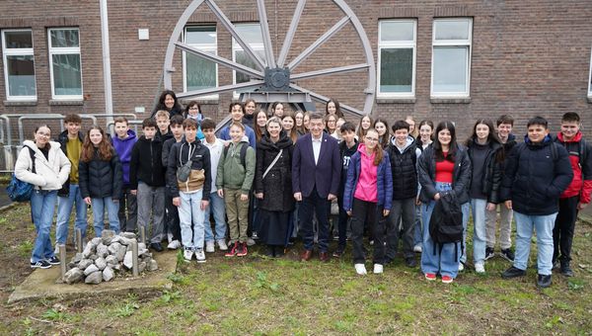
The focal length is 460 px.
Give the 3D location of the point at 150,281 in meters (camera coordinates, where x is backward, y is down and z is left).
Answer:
(-4.32, 1.06, 1.36)

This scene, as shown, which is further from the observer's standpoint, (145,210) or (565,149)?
(145,210)

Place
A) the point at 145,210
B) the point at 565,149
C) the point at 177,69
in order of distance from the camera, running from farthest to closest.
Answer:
1. the point at 177,69
2. the point at 145,210
3. the point at 565,149

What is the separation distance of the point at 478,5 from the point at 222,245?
840 cm

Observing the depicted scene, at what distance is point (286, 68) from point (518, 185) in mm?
3898

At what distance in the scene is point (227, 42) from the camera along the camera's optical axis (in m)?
10.9

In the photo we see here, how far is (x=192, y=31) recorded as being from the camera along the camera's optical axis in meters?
11.1

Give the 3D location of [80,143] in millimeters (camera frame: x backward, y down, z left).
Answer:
(-5070, -266, 2370)

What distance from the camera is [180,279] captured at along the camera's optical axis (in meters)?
4.47

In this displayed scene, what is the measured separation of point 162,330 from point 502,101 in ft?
31.4

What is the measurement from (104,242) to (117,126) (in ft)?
4.23

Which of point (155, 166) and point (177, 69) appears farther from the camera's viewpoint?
point (177, 69)

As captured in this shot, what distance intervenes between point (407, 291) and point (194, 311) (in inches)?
77.5

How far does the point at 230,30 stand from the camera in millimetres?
7336

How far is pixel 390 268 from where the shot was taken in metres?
4.95

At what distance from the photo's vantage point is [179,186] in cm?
498

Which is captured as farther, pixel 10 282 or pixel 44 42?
pixel 44 42

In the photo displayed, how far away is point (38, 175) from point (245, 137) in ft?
6.96

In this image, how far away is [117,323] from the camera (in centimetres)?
369

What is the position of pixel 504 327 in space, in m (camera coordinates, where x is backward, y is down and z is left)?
(-3.69, 1.27, -1.67)

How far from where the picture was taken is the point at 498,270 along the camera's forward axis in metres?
4.92

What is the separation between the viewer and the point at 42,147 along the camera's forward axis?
15.4ft

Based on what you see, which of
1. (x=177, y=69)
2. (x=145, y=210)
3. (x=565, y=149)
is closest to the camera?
(x=565, y=149)
